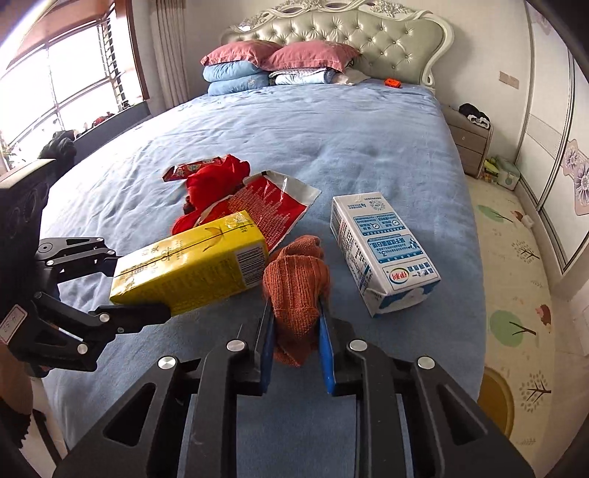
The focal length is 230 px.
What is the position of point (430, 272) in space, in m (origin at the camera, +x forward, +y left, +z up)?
(0.144, -0.100, -0.019)

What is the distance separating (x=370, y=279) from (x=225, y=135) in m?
0.528

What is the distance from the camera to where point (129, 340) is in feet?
0.494

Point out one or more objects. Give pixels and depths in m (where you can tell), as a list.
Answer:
- patterned floor mat (515, 276)
- nightstand (471, 143): 1.076 m
- orange knitted sock (298, 291): 0.110 m
- red snack bag (272, 213): 0.205 m

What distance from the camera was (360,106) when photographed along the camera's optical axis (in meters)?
0.631

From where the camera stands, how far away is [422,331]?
14.8 centimetres

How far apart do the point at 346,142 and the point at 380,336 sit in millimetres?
367

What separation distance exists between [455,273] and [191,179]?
0.284 metres

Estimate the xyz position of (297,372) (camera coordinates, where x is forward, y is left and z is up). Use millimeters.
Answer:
(136, -3, -84)

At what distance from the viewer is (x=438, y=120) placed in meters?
0.551

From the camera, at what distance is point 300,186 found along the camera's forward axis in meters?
0.211

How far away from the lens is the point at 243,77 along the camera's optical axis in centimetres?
131.9

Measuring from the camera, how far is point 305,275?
0.116 metres

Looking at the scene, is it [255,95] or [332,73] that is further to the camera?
[332,73]

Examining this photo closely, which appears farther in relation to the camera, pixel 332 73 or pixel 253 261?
pixel 332 73

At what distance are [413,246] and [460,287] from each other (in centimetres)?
7.6

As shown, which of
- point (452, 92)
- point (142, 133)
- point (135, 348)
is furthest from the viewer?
point (452, 92)

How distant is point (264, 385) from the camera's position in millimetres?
67
